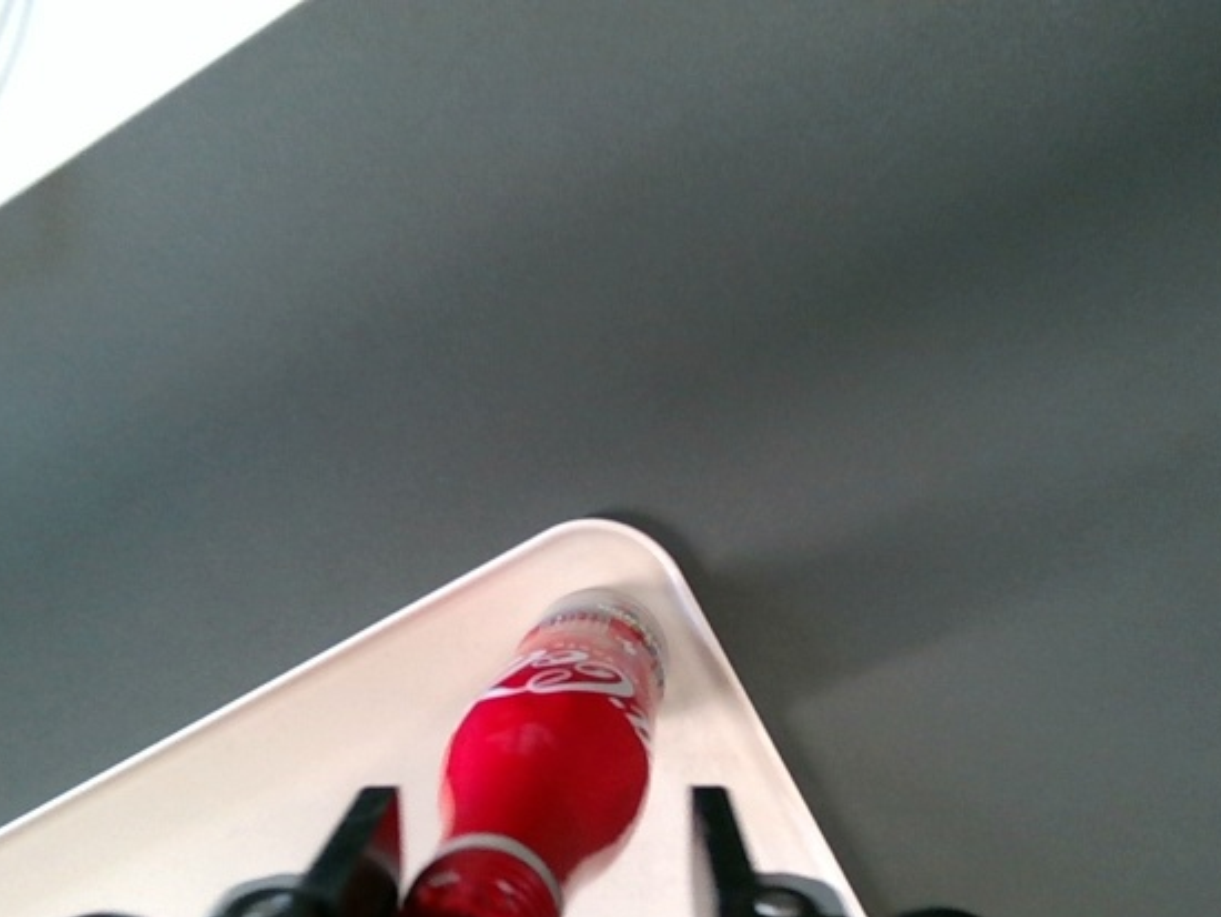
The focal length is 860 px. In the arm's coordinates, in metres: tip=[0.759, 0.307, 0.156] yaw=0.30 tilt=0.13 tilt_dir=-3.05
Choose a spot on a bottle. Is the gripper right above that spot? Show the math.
Bottle: at (545, 773)
Where the gripper would land: (533, 828)
Offset right in the picture ~ -0.001 m
Offset up in the picture ~ 0.004 m
Picture right, in the arm's axes = (cos(yaw), sin(yaw)) = (cos(0.30), sin(0.30)) = (0.955, 0.296)
Picture up, in the arm's axes = (-sin(yaw), cos(yaw)) = (-0.296, 0.955)
Move = offset right * picture right + offset up * picture up = -0.001 * (0.955, 0.296) + 0.004 * (-0.296, 0.955) = (-0.002, 0.004) m
New position = tip + move = (0.759, 0.307) + (-0.002, 0.004) = (0.757, 0.311) m
Distance to move = sqrt((-0.002)**2 + 0.004**2) = 0.004 m
Lined up (within 0.02 m)? 0.004 < 0.02, so yes
